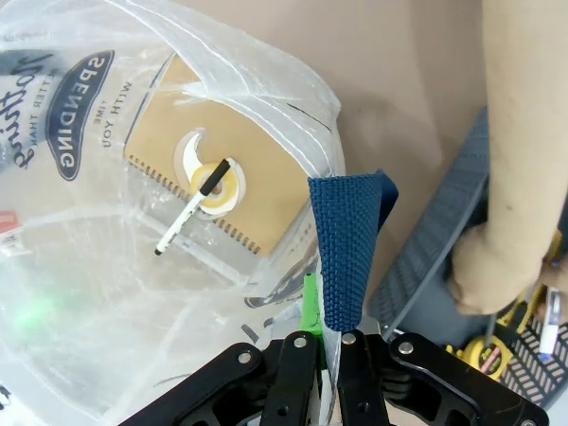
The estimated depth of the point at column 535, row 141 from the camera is 16.5 centimeters.
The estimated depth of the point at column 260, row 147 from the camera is 32.2 centimeters.
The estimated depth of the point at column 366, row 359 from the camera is 9.3 centimeters.
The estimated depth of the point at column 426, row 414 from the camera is 9.0 centimeters.
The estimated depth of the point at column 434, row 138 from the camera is 33.6 centimeters.
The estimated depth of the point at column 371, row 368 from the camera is 8.9 centimeters.
